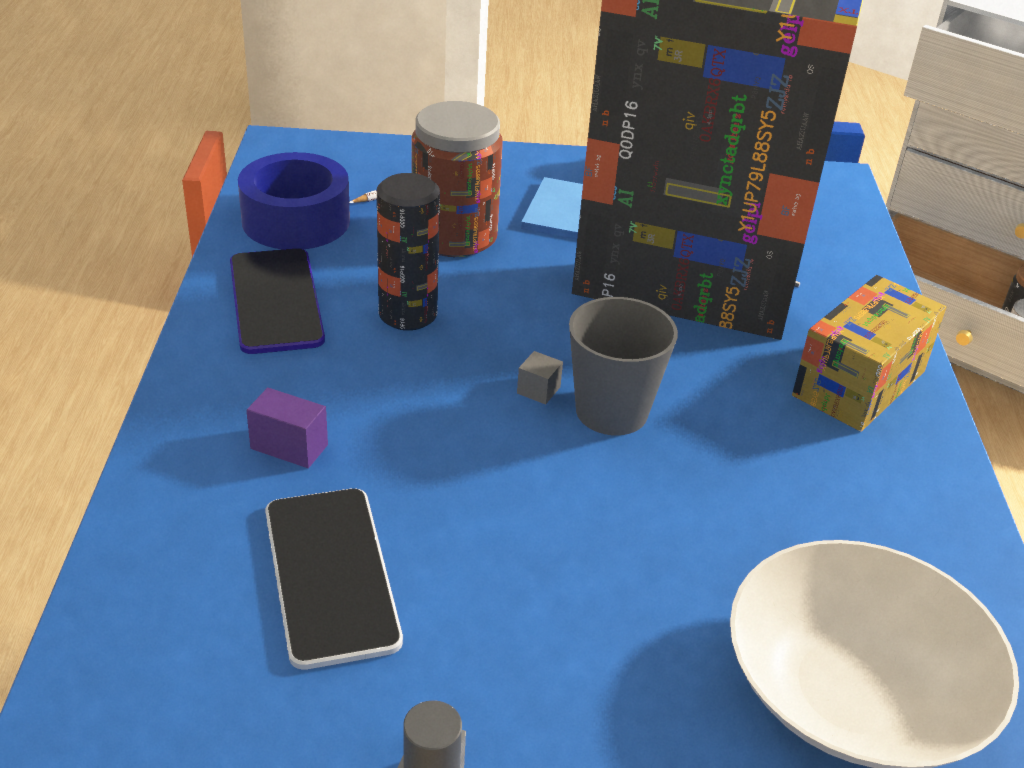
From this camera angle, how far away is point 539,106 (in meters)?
3.211

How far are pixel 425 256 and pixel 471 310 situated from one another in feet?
0.311

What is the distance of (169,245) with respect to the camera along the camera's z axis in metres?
2.607

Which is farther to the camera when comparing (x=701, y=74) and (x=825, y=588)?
(x=701, y=74)

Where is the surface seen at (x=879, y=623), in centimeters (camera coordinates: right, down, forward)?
(25.4, 16.5, 84.5)

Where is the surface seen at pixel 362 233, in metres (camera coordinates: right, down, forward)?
(-0.148, -0.149, 1.214)

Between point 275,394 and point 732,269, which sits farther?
point 732,269

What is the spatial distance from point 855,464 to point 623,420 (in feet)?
0.625

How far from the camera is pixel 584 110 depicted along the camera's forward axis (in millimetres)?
3208

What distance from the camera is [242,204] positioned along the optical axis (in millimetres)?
1183

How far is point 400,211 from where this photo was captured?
1012mm

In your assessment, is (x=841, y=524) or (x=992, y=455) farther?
(x=992, y=455)

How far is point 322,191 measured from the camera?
1.238 m

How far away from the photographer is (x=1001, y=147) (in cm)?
215.0

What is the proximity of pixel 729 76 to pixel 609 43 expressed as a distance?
0.329ft

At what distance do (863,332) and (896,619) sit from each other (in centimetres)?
26.2

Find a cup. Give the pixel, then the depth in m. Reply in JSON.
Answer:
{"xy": [617, 381], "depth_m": 0.951}

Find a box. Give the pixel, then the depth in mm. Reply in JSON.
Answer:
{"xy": [867, 351], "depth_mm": 985}

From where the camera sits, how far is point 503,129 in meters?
3.100
